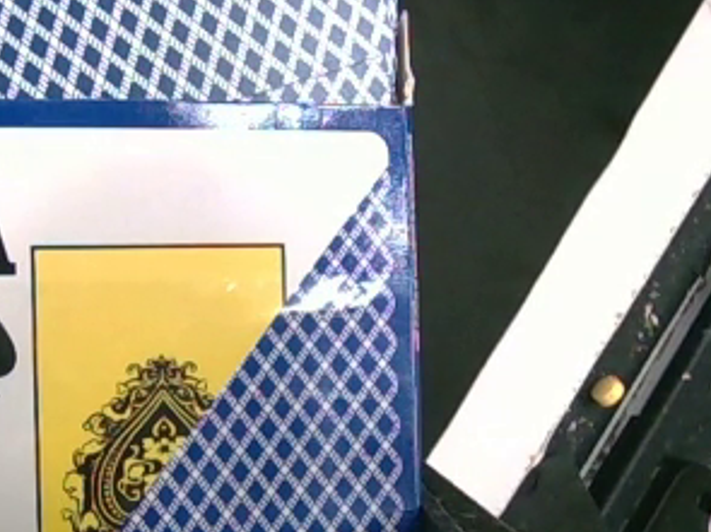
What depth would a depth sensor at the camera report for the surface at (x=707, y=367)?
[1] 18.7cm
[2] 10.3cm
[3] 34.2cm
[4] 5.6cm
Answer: 3
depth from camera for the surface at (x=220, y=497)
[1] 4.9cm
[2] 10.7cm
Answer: 2
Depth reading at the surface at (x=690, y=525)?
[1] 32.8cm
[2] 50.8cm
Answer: 1
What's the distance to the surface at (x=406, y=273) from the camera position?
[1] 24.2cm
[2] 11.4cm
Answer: 2
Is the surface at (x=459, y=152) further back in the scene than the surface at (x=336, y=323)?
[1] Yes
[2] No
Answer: 1
